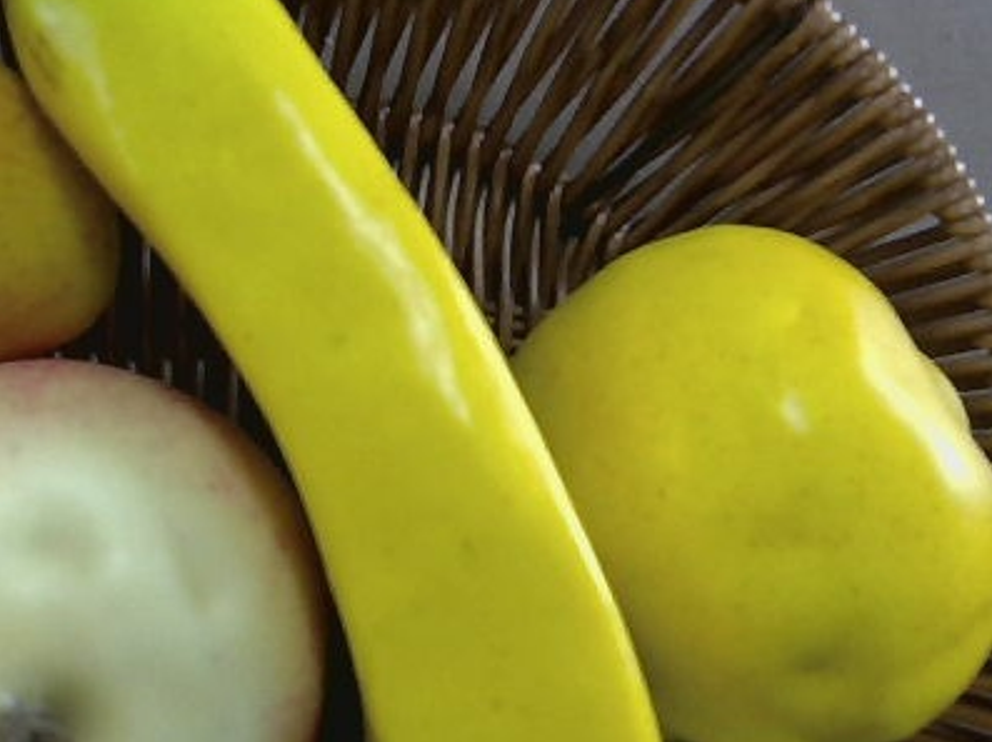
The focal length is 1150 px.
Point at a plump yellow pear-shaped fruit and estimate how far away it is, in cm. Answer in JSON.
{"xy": [790, 503], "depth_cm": 14.1}
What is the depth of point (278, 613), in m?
0.14
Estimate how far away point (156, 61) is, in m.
0.13
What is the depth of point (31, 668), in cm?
12.4
